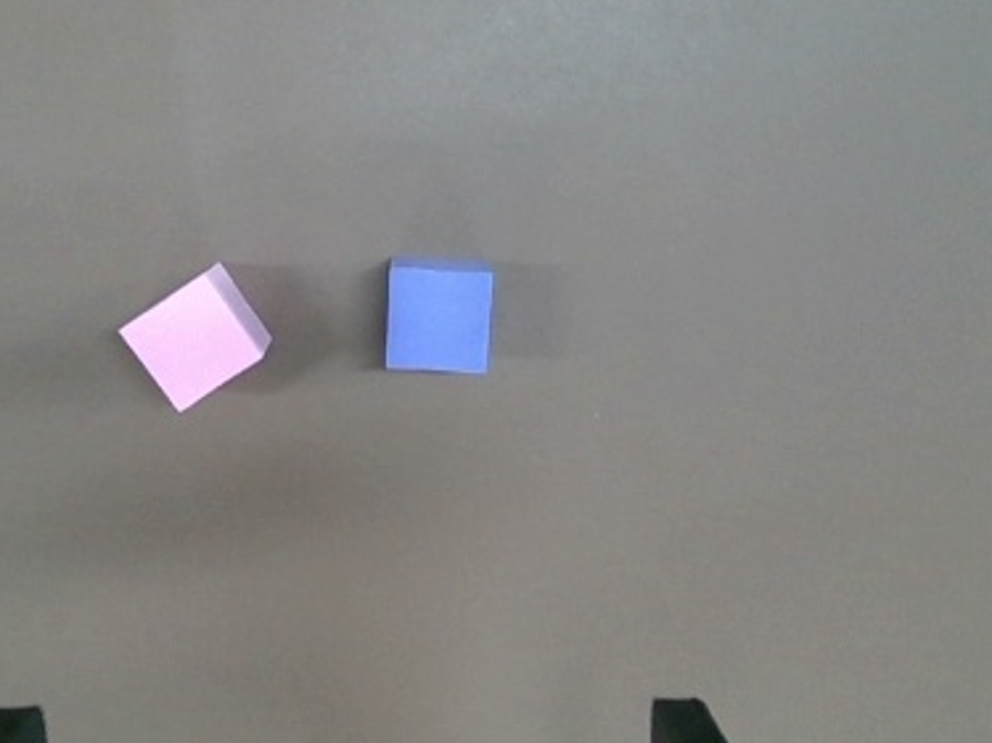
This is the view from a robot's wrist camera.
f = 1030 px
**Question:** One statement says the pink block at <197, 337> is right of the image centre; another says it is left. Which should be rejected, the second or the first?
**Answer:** the first

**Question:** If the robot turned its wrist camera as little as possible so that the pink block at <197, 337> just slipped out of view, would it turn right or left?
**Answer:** right

